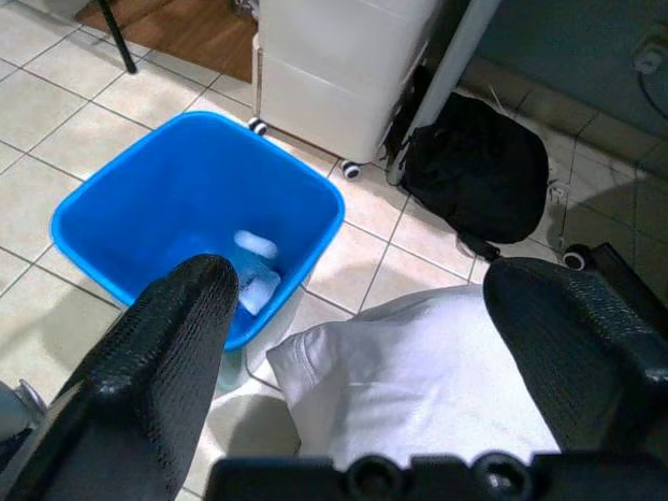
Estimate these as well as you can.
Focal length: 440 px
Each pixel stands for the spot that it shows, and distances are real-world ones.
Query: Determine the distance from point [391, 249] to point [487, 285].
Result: It's about 797 millimeters.
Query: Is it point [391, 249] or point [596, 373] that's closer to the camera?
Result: Point [596, 373], it seems.
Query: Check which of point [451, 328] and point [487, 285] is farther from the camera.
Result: Farther: point [451, 328]
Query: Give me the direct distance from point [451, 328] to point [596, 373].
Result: 272 millimeters
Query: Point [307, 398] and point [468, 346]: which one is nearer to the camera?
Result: Point [468, 346].
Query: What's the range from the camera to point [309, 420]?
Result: Approximately 392 millimeters.
